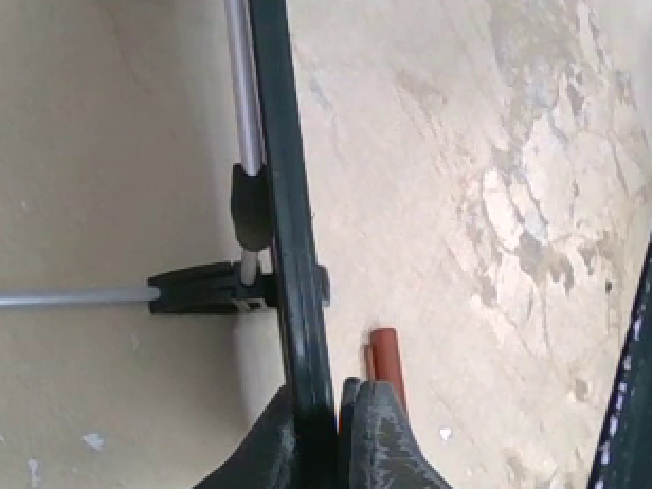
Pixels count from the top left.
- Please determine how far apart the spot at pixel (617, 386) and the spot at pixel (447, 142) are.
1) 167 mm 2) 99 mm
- 1
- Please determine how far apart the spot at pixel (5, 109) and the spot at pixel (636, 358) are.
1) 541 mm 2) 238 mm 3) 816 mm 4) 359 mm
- 4
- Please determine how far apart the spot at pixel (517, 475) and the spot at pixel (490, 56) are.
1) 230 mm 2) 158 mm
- 1
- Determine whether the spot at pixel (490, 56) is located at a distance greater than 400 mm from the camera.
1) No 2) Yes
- 2
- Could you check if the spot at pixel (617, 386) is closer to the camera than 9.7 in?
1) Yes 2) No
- 2
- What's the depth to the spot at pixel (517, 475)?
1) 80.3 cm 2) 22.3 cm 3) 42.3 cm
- 3
